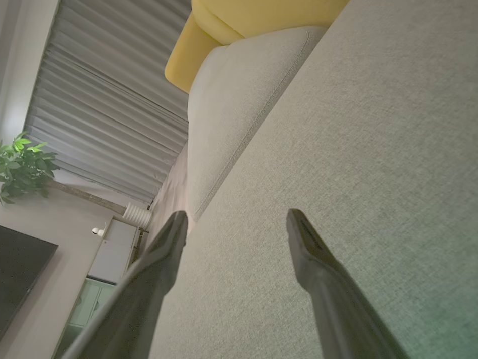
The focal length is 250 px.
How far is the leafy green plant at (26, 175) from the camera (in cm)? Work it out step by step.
Physical size ≈ 72.2 cm
Edge pixels: (10, 143), (36, 195)
Apparent size = sqrt((36 - 10)^2 + (195 - 143)^2) = 58 px
Distance = focal length * physical size / apparent size = 250 * 72.2 / 58 = 311.2 cm
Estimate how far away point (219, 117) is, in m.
0.693
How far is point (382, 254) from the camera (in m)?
0.138
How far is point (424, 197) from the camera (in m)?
0.131
